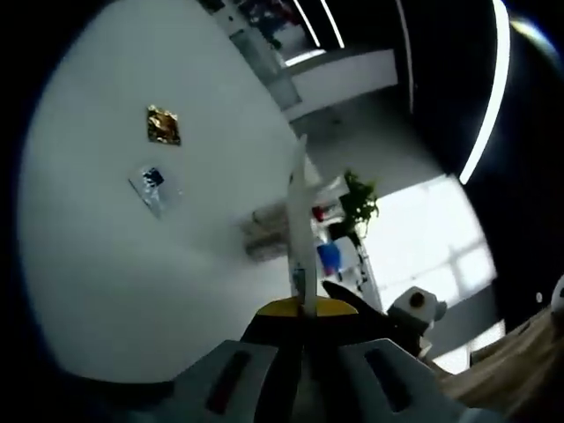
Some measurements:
Depth check: is the small blue-printed sachet located at 154,183 in front of the spot at pixel 373,270 from the camera's point of view? Answer yes or no.
Answer: yes
Could you estimate how far the gold sachet located at 163,125 is from the camera?
Answer: approx. 18.9 centimeters
Can you see whether the spot at pixel 204,283 or the spot at pixel 357,183 is farther from the camera?
Answer: the spot at pixel 357,183
Distance of the gold sachet located at 163,125 relative to the small blue-printed sachet located at 154,183?
Answer: approx. 9.9 centimeters
Work out how far the spot at pixel 193,108 is from the camera's viewpoint.
Answer: approx. 26.2 centimeters
